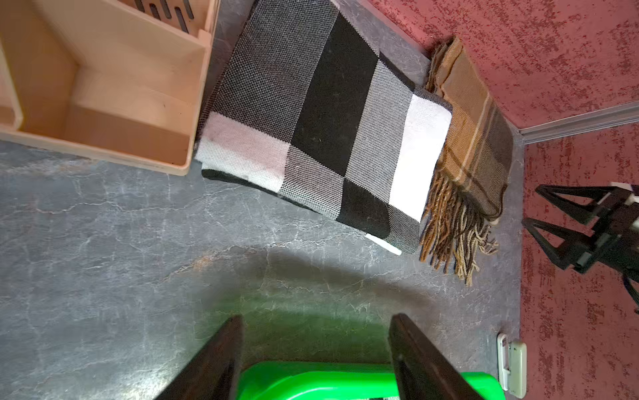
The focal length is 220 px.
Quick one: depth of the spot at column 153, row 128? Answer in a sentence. The distance from the camera to the spot at column 153, row 128 comes out to 18.5 centimeters.
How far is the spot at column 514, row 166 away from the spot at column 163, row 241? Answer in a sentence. Going straight from the spot at column 514, row 166 to the spot at column 163, row 241 covers 73.8 centimeters.
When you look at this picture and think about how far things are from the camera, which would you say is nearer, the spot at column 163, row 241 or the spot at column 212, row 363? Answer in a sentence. The spot at column 163, row 241 and the spot at column 212, row 363 differ in depth, and the closer of them is the spot at column 212, row 363.
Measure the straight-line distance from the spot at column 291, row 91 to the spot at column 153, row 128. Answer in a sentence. The spot at column 291, row 91 and the spot at column 153, row 128 sit about 12.9 centimeters from each other.
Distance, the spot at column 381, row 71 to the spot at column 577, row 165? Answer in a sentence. The direct distance between the spot at column 381, row 71 and the spot at column 577, row 165 works out to 61.9 centimeters.
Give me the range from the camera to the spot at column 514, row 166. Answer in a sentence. The camera sees the spot at column 514, row 166 at a depth of 56.1 centimeters.
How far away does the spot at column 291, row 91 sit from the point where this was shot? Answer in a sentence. The estimated depth of the spot at column 291, row 91 from the camera is 23.4 centimeters.
